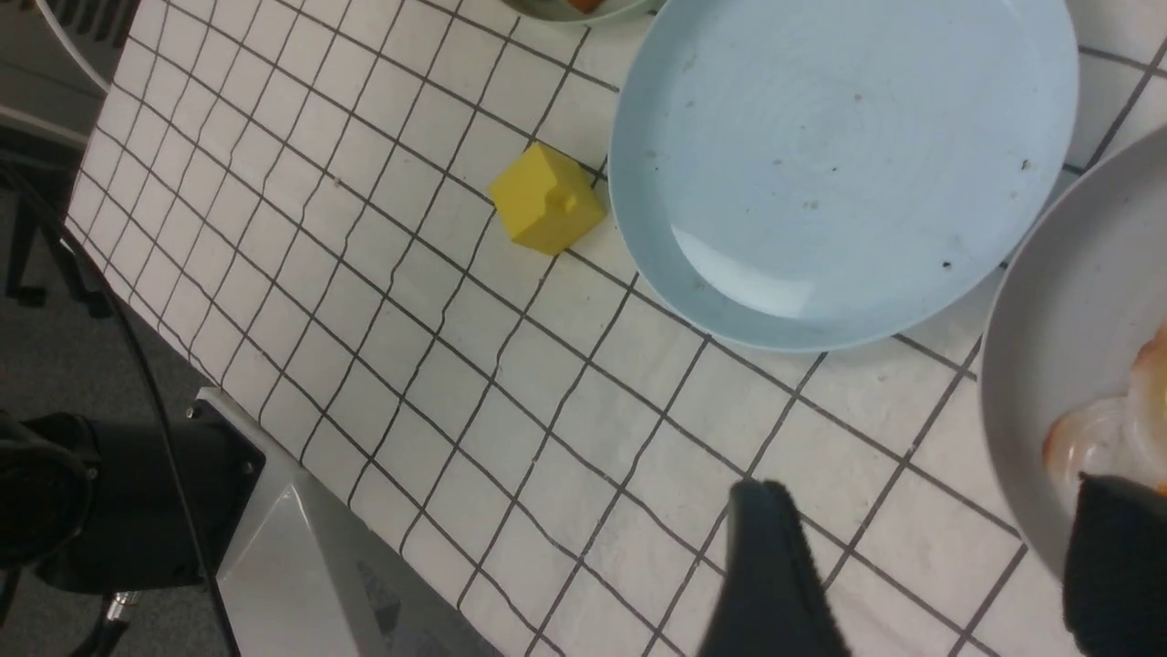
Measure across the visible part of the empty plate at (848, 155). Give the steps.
Physical size ≈ 17.9 cm
Edges: (609, 176), (1057, 176)
Size in pixels = 1057 − 609 = 448 px
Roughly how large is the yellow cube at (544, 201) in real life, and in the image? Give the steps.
Physical size ≈ 4.7 cm
Edges: (512, 163), (576, 240)
Size in pixels = √((576 − 512)² + (240 − 163)²) = 100 px
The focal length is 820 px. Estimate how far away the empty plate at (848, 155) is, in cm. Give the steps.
Depth = focal length × physical size / size in pixels = 820 × 17.9 / 448 = 32.8 cm
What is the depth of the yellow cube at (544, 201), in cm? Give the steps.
Depth = focal length × physical size / size in pixels = 820 × 4.7 / 100 = 38.5 cm
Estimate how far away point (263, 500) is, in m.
0.50
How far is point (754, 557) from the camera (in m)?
0.09
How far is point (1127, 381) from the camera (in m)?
0.27
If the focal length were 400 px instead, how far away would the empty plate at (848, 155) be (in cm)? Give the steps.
Depth = focal length × physical size / size in pixels = 400 × 17.9 / 448 = 16.0 cm
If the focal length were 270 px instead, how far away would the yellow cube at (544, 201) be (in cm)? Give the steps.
Depth = focal length × physical size / size in pixels = 270 × 4.7 / 100 = 12.7 cm
